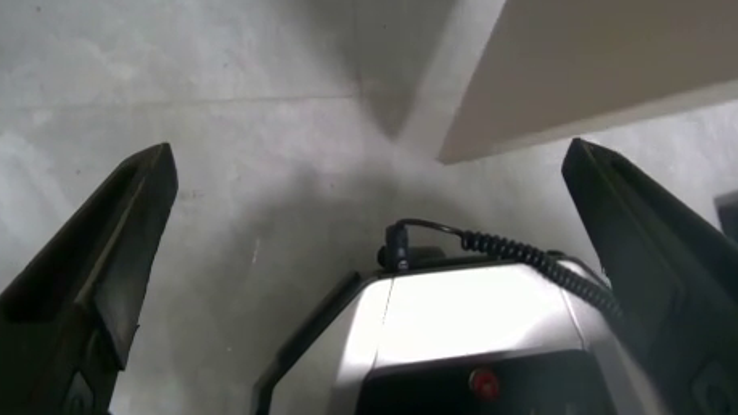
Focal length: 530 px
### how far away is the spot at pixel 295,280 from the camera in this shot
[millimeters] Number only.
756

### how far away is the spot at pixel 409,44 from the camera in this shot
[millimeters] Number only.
797

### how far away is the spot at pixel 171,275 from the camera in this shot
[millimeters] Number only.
715

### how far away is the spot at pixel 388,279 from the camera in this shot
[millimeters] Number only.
528

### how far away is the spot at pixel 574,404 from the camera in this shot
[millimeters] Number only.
565

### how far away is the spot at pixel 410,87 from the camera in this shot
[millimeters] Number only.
798

